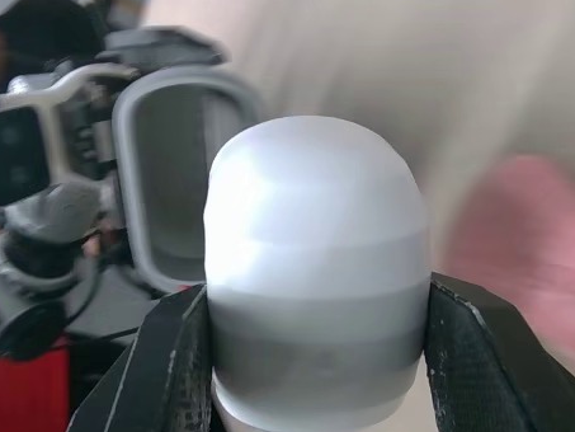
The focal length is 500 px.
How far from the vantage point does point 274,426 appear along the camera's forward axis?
89mm

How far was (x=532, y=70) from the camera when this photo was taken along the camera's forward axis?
0.529ft

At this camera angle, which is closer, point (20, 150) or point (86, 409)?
point (86, 409)

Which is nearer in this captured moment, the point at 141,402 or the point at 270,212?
the point at 141,402

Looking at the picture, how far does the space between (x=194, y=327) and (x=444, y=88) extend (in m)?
0.15

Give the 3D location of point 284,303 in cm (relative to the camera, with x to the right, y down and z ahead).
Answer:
(-0.1, 1.4, 8.1)

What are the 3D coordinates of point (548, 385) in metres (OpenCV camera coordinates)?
(0.033, 0.021, 0.062)

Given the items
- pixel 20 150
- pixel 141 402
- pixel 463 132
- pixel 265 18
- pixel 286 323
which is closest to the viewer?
pixel 141 402

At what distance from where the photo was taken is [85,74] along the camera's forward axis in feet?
0.75

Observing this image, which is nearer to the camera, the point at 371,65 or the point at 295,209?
the point at 295,209

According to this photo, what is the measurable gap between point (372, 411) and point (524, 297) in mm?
68

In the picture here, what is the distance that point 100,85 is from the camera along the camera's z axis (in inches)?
9.04

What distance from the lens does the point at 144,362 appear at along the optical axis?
0.07m

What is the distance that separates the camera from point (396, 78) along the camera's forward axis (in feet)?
0.72

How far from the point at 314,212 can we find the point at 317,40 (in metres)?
0.23

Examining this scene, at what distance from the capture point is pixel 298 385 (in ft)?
0.28

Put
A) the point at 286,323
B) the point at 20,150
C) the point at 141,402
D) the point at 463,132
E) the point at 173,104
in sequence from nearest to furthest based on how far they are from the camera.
the point at 141,402, the point at 286,323, the point at 173,104, the point at 463,132, the point at 20,150

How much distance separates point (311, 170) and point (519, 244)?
8.8 centimetres

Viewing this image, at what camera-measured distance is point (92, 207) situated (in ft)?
1.11

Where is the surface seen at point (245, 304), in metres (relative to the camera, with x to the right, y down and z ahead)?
(-0.007, 0.015, 0.083)

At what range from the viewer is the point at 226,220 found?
85 millimetres
